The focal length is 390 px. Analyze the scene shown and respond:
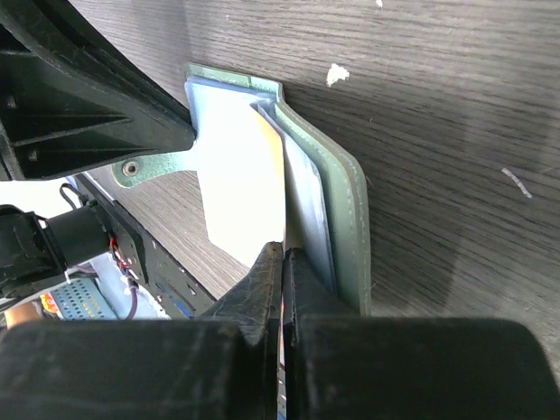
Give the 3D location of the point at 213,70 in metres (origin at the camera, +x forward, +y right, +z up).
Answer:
(0.183, -0.031, 0.065)

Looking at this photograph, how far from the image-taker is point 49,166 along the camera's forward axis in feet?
0.583

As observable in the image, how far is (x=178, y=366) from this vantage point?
0.032 m

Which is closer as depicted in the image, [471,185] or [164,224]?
[471,185]

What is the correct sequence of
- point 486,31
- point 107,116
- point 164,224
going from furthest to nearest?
point 164,224 > point 107,116 > point 486,31

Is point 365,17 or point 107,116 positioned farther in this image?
point 107,116

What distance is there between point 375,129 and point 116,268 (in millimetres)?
543

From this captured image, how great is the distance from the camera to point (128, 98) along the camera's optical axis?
167 mm

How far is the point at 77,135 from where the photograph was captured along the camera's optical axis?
0.178 metres

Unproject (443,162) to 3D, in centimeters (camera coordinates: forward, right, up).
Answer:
(11.1, 4.7, 1.4)

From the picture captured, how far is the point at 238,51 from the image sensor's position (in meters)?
0.166

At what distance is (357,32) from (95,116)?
0.388 ft

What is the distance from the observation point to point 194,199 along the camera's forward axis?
26.5 centimetres

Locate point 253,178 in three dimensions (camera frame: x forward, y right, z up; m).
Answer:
(0.175, -0.012, 0.014)

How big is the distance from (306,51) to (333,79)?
0.050 ft

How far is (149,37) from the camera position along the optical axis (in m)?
0.226

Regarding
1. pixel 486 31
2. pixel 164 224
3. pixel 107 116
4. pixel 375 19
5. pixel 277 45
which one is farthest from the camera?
pixel 164 224

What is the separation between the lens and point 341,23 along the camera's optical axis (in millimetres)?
121

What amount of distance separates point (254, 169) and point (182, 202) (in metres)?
0.130

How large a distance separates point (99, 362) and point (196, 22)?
183 millimetres

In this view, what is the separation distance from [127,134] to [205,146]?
0.036 metres

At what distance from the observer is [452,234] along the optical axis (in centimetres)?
11.8

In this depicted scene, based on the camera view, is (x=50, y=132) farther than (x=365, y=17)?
Yes
